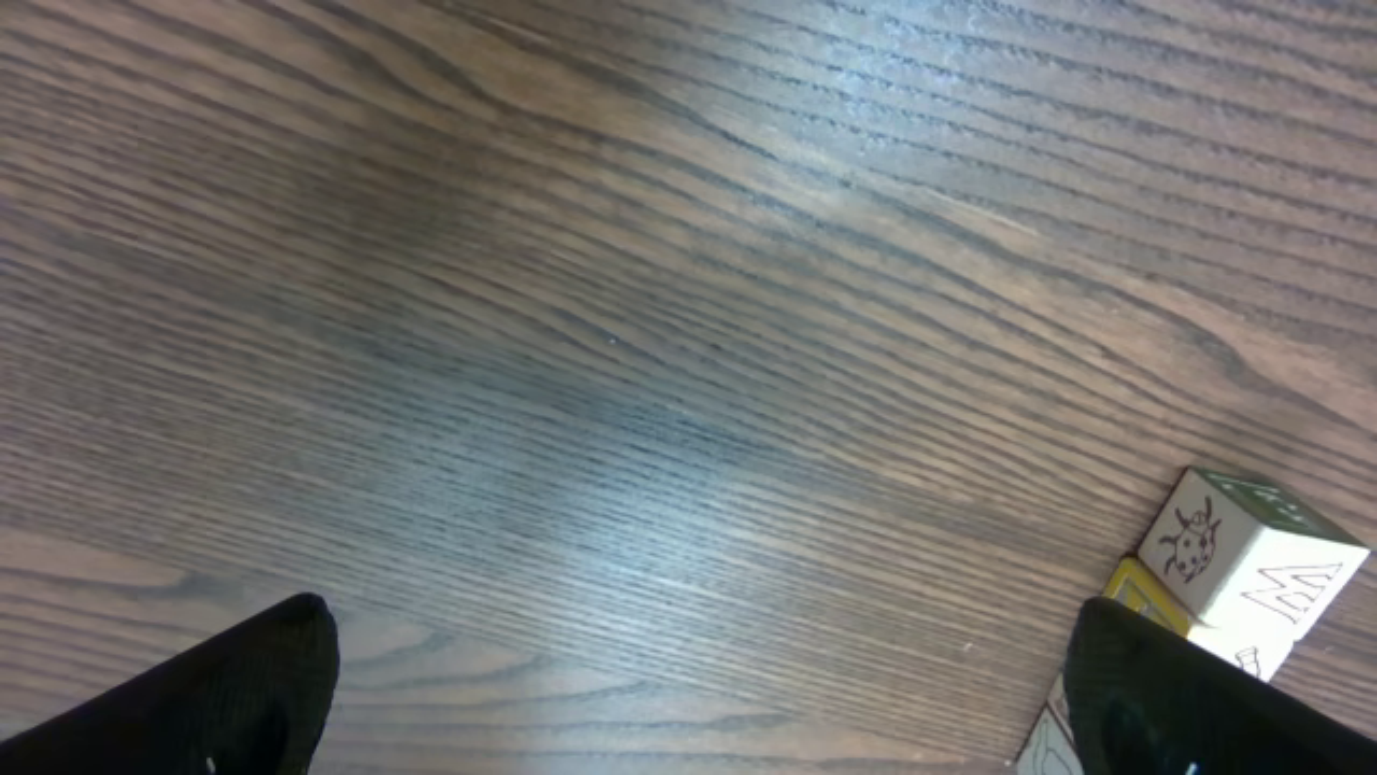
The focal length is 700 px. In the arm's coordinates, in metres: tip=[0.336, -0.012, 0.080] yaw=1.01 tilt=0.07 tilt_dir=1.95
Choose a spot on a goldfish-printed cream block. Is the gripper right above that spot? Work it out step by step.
Goldfish-printed cream block: pixel (1255, 560)
Going straight down, the gripper lands at: (672, 385)
Offset right in the image ≈ 0.141 m
Offset up in the image ≈ -0.035 m
Image right, in the arm's axes = (cos(yaw), sin(yaw)) = (cos(1.01), sin(1.01)) = (0.532, 0.847)
Image up, in the arm's axes = (-sin(yaw), cos(yaw)) = (-0.847, 0.532)
Move = offset right × image right + offset up × image up = 0.141 × (0.532, 0.847) + (-0.035) × (-0.847, 0.532) = (0.105, 0.101) m
Target = tip + move = (0.336, -0.012) + (0.105, 0.101) = (0.441, 0.089) m
Distance to move = √(0.105² + 0.101²) = 0.146 m
Lined up (within 0.02 m)? 0.146 ≥ 0.02, so no
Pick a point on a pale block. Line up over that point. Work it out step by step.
Pale block: pixel (1244, 646)
Going straight down, the gripper lands at: (672, 385)
Offset right in the image ≈ 0.148 m
Offset up in the image ≈ -0.063 m
Image right, in the arm's axes = (cos(yaw), sin(yaw)) = (cos(1.01), sin(1.01)) = (0.532, 0.847)
Image up, in the arm's axes = (-sin(yaw), cos(yaw)) = (-0.847, 0.532)
Move = offset right × image right + offset up × image up = 0.148 × (0.532, 0.847) + (-0.063) × (-0.847, 0.532) = (0.132, 0.092) m
Target = tip + move = (0.336, -0.012) + (0.132, 0.092) = (0.468, 0.080) m
Distance to move = √(0.132² + 0.092²) = 0.161 m
Lined up before moving (within 0.02 m)? 0.161 ≥ 0.02, so no
